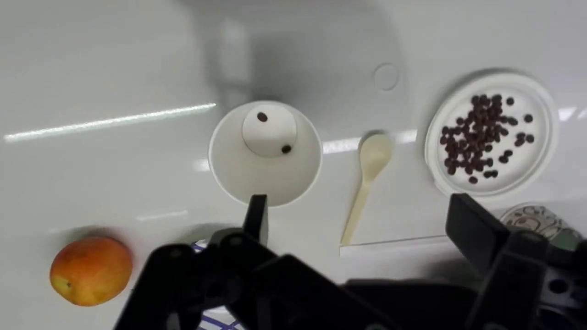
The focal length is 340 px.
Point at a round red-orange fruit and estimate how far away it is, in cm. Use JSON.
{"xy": [91, 271], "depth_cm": 35.9}
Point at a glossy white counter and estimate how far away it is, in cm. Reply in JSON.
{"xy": [151, 178], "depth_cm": 38.2}
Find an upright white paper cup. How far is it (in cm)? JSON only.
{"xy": [275, 178], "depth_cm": 32.3}
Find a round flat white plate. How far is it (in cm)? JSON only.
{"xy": [532, 160], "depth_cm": 39.0}
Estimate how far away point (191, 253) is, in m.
0.109
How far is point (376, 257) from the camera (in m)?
0.423
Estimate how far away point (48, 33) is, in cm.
33.1
